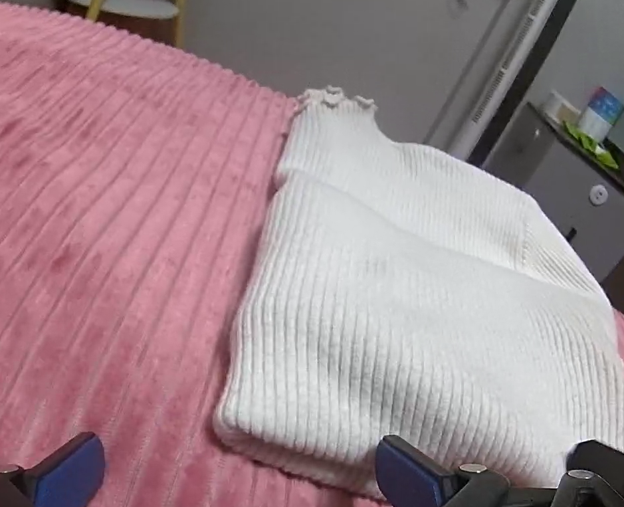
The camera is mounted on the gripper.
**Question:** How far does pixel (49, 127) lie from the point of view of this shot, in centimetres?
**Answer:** about 24.6 cm

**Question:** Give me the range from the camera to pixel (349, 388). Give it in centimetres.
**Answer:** about 18.5 cm

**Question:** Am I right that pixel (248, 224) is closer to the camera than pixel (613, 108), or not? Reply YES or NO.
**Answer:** YES

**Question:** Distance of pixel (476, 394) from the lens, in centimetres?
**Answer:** about 18.6 cm

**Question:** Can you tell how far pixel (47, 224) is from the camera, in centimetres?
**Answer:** about 19.1 cm

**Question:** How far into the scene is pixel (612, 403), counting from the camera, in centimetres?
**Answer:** about 21.1 cm

